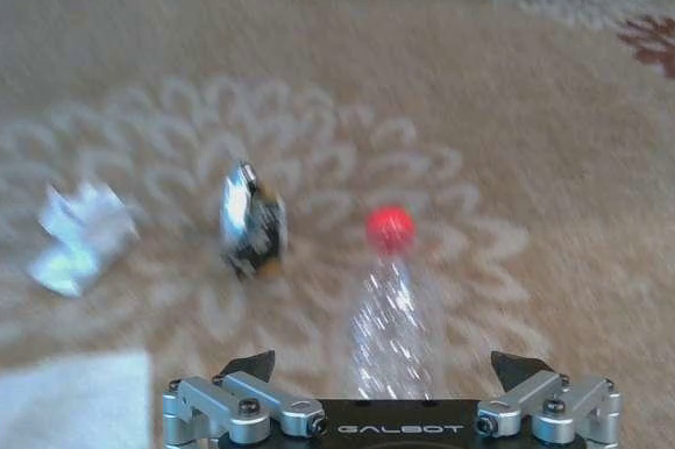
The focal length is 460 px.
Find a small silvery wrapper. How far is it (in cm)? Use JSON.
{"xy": [253, 211], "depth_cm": 27.1}
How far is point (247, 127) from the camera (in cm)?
40.6
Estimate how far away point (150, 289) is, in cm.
29.5
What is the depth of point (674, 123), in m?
0.497
